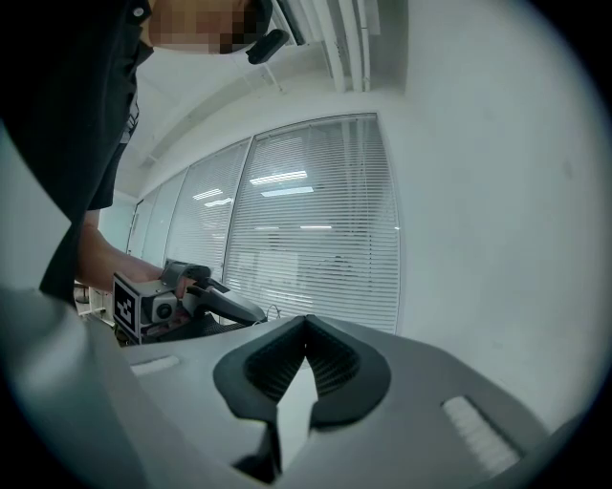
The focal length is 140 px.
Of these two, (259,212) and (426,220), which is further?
(259,212)

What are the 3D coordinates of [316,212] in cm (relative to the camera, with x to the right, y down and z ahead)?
(4.9, -16.6, 75.2)

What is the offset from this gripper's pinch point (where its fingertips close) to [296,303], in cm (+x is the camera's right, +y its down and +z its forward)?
(-4.3, 24.8, 59.2)

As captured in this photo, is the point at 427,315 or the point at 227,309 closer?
the point at 227,309

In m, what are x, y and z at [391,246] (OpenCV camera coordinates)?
(0.392, 0.014, 0.613)

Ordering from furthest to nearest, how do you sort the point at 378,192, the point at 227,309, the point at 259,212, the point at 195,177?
the point at 195,177 → the point at 259,212 → the point at 378,192 → the point at 227,309

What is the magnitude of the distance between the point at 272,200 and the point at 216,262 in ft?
1.883

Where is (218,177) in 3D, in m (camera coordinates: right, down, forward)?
(-0.755, -0.573, 1.063)

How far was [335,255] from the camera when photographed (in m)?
0.686

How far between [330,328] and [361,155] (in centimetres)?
91.5

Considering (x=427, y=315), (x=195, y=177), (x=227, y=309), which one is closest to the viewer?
(x=227, y=309)

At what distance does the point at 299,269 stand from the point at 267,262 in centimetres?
19.8

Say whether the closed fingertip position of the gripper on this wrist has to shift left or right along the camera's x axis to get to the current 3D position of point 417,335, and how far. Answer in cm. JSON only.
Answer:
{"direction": "right", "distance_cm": 46.1}

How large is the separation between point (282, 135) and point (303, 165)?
387mm

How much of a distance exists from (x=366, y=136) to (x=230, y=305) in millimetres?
1059

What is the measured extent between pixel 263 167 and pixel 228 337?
3.520ft

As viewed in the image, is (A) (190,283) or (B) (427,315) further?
(B) (427,315)

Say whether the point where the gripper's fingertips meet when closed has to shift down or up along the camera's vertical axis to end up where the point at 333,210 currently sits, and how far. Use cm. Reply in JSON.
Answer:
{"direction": "up", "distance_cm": 22.5}

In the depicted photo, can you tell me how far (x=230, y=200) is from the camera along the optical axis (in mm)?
963

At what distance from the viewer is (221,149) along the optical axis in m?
1.102

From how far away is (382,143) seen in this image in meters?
0.707

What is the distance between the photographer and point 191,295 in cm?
15.1

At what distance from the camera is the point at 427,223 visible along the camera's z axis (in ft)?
1.709

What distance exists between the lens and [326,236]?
2.342 feet

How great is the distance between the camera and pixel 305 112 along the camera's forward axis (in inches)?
35.07

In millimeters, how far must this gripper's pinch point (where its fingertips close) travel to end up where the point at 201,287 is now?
148

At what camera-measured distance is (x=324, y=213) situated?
0.738 metres
